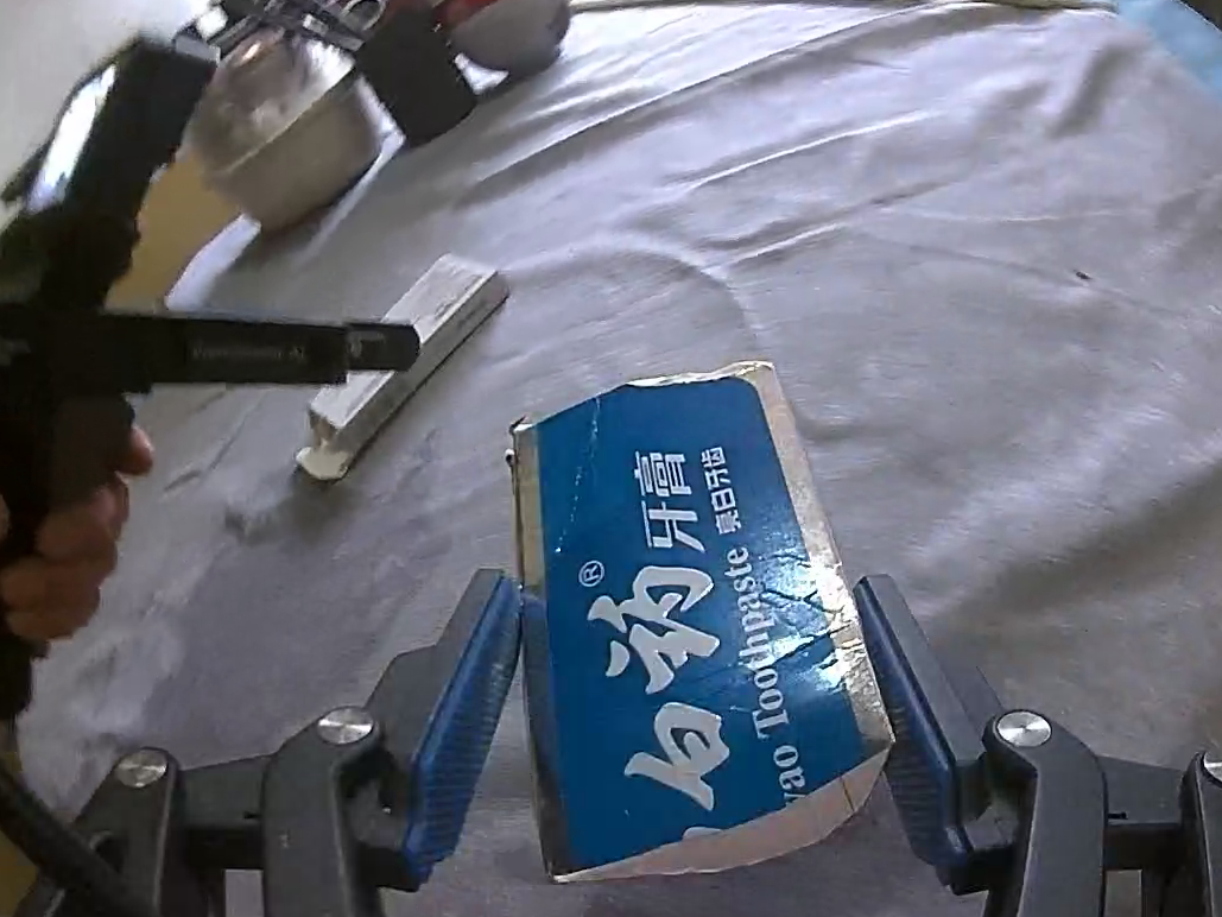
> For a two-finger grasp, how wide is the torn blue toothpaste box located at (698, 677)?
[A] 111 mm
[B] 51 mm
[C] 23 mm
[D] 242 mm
[B]
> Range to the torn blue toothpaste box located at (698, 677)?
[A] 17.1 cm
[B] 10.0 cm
[B]
